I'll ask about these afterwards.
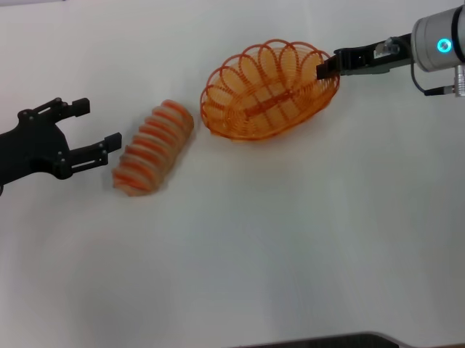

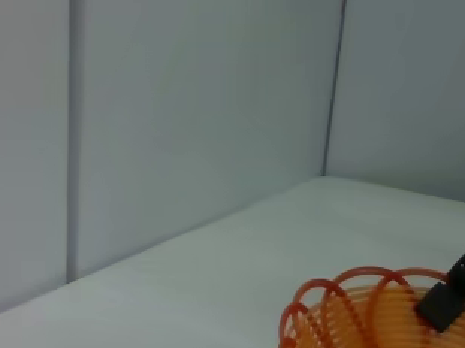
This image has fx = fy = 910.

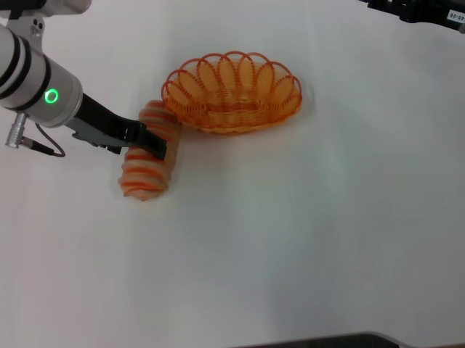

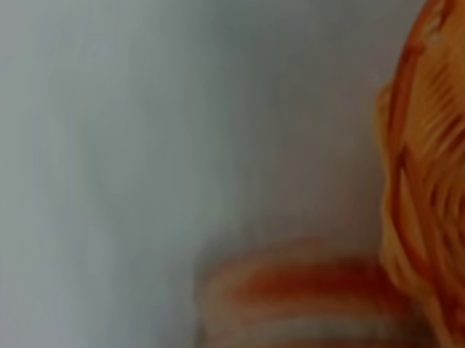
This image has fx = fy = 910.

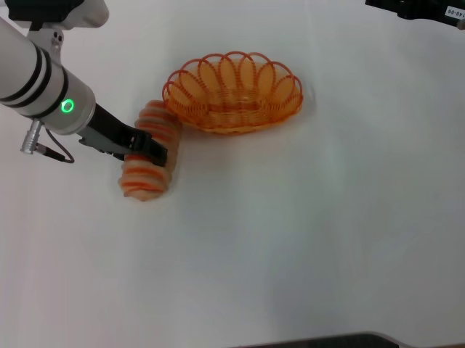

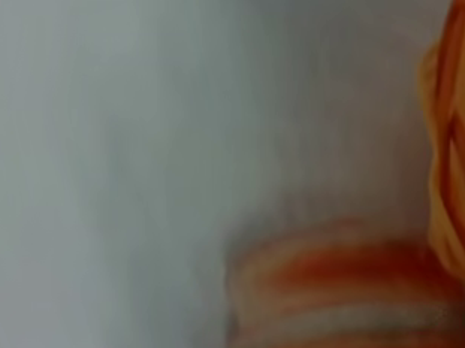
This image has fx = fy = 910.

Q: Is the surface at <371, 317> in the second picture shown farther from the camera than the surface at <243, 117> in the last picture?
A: Yes.
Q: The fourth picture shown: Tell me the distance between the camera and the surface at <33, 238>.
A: About 21.6 centimetres.
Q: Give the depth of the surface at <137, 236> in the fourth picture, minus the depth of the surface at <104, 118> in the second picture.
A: -37.9 centimetres.
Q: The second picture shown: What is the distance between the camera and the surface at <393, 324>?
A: About 44.8 centimetres.
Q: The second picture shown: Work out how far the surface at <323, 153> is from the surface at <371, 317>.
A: About 50.3 centimetres.
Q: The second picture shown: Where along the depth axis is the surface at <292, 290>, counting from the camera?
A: About 62.7 centimetres.
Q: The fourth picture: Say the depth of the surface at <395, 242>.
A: About 20.0 centimetres.
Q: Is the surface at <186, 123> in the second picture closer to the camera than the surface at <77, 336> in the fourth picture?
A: No.
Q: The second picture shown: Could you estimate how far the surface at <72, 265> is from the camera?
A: About 60.8 centimetres.
